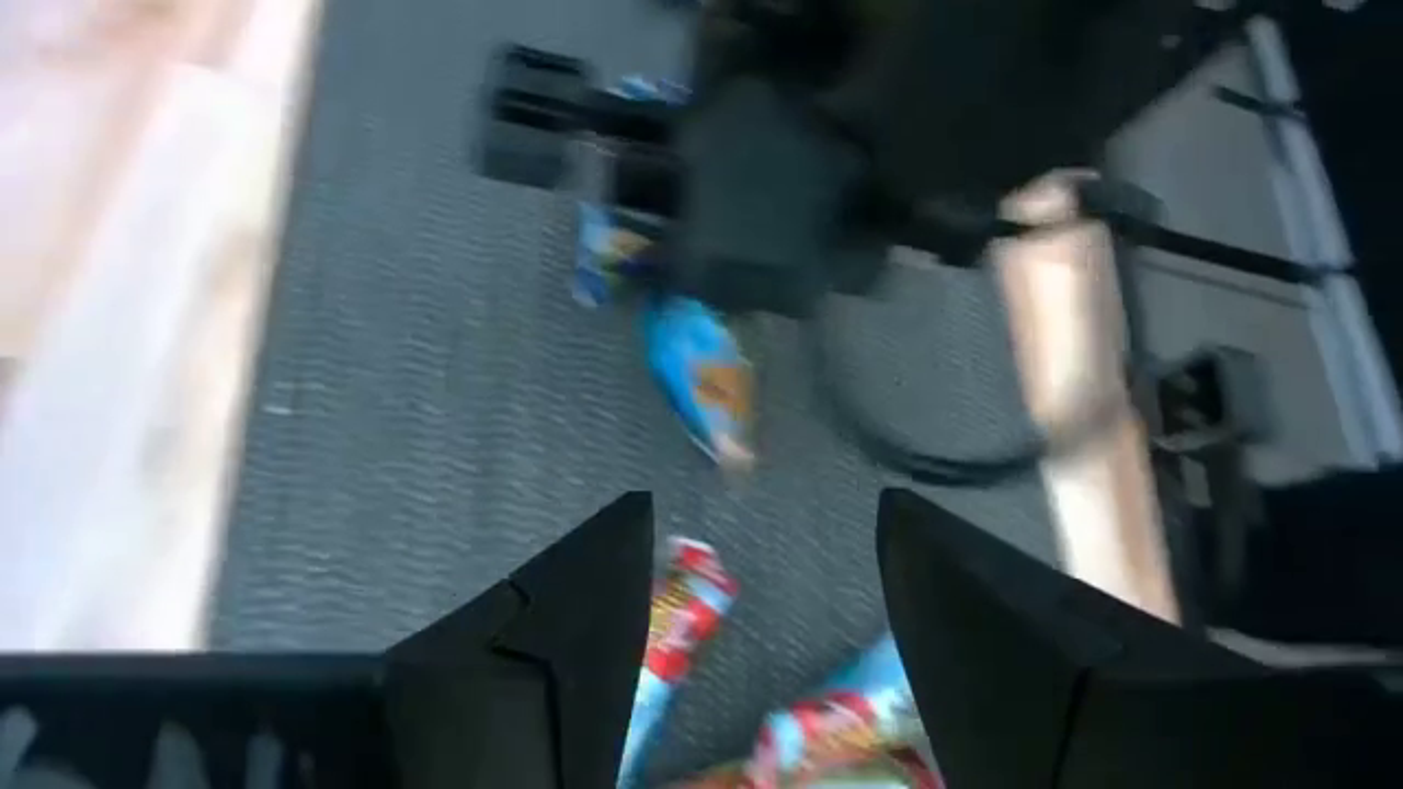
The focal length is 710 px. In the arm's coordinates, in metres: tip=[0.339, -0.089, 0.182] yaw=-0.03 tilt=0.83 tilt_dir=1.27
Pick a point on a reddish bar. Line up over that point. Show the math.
Reddish bar: at (685, 614)
Spot straight below the gripper: (600, 654)
Offset right in the picture: about 0.027 m
Offset up in the picture: about 0.012 m
Picture right, in the arm's axes = (cos(yaw), sin(yaw)) = (cos(-0.03), sin(-0.03)) = (1.000, -0.030)
Picture up, in the arm's axes = (-sin(yaw), cos(yaw)) = (0.030, 1.000)
Move = offset right * picture right + offset up * picture up = 0.027 * (1.000, -0.030) + 0.012 * (0.030, 1.000) = (0.027, 0.011) m
Target = tip + move = (0.339, -0.089) + (0.027, 0.011) = (0.366, -0.078) m
Distance to move = sqrt(0.027^2 + 0.011^2) = 0.029 m
Already lined up (within 0.02 m)? 0.029 >= 0.02, so no
